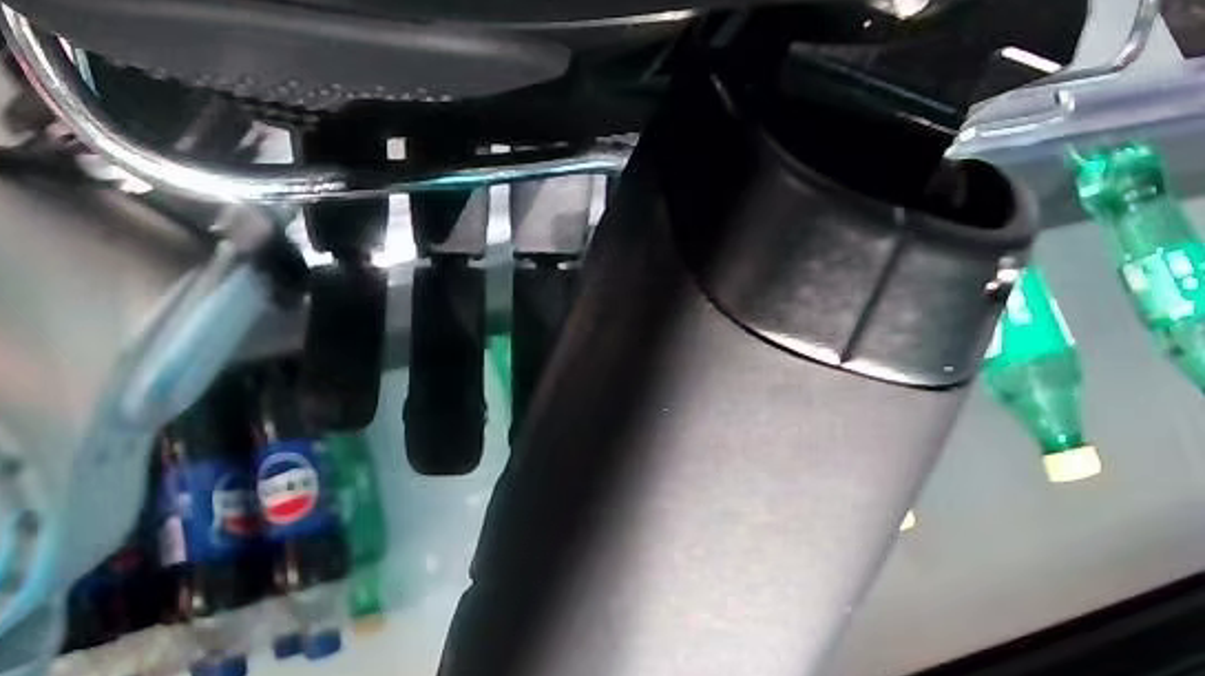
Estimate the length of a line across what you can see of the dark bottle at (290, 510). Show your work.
Physical span ≈ 5.8 cm
Edge pixels: (261, 514), (338, 506)
Span in the image = √((338 − 261)² + (514 − 506)²) = 77 px
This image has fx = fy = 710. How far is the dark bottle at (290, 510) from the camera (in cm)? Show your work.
Depth = focal length × physical span / span in the image = 710 × 5.8 / 77 = 53.5 cm
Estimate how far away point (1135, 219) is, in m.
0.553
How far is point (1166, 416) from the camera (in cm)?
72.0
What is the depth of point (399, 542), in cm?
62.6
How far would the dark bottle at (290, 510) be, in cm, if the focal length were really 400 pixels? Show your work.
Depth = focal length × physical span / span in the image = 400 × 5.8 / 77 = 30.1 cm
